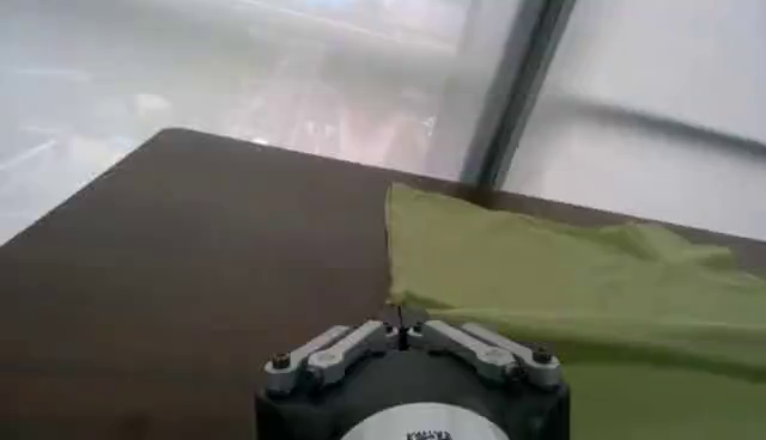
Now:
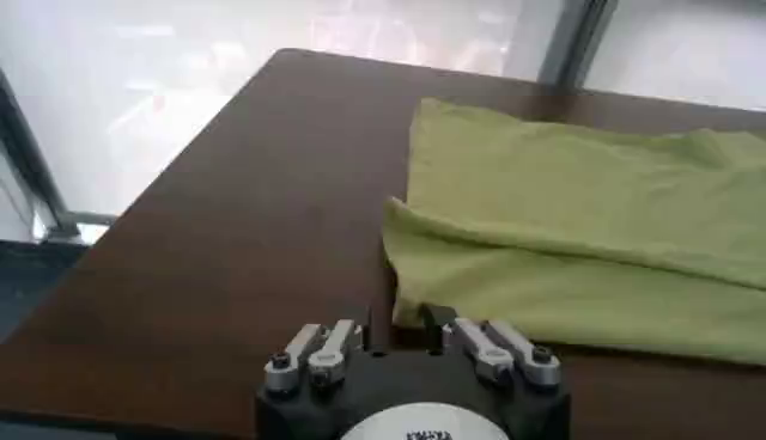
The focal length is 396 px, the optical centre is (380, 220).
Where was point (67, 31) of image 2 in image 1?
out of view
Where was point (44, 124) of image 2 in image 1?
out of view
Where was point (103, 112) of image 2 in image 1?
out of view
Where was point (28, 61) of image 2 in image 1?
out of view
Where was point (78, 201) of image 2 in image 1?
out of view
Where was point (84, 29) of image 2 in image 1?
out of view
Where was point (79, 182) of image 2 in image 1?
out of view
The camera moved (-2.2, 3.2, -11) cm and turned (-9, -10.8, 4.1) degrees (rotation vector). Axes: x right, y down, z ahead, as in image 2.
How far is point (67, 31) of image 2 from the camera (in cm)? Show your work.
In image 1: out of view, so can't triangulate
Depth ≈ 72.8 cm
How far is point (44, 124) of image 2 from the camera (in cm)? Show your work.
In image 1: out of view, so can't triangulate
Depth ≈ 85.3 cm
